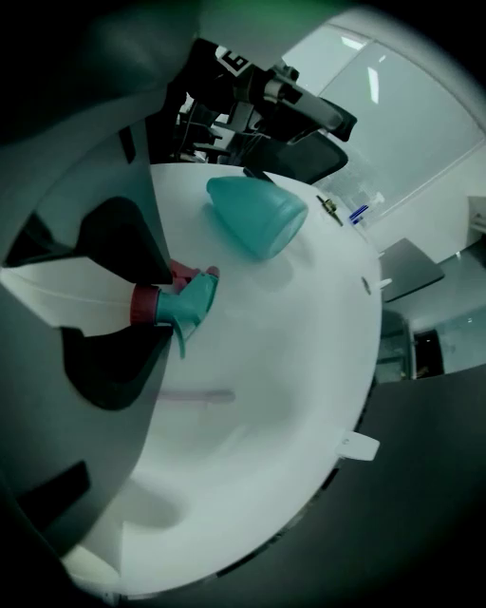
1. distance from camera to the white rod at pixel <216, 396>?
Roughly 11.2 centimeters.
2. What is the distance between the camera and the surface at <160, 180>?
The surface at <160, 180> sits about 16.9 centimeters away.
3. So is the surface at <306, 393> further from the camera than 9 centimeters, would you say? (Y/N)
Y
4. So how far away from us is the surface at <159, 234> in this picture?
The camera is 6.9 centimeters from the surface at <159, 234>.
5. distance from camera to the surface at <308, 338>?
About 18.1 centimeters.
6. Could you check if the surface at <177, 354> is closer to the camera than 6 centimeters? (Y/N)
N
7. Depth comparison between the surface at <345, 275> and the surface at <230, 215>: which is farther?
The surface at <345, 275>, by depth.
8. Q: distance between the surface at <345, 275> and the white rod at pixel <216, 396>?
Close to 38.4 centimeters.
